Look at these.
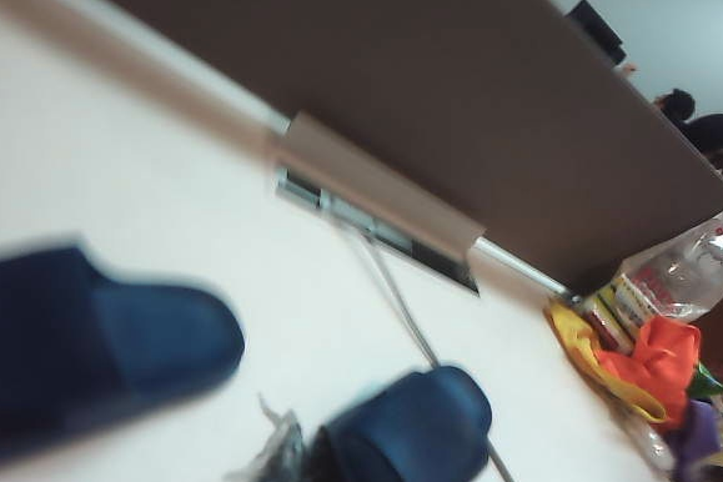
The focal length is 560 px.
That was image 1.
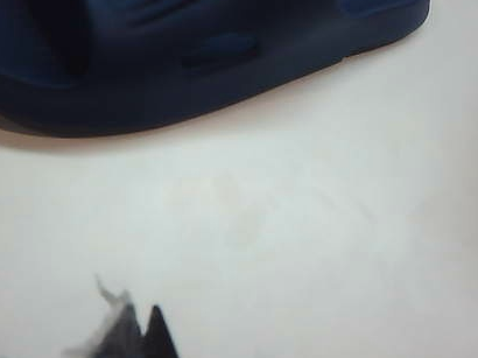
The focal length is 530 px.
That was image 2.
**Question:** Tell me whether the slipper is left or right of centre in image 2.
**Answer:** Left.

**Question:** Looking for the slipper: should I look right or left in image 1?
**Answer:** Left.

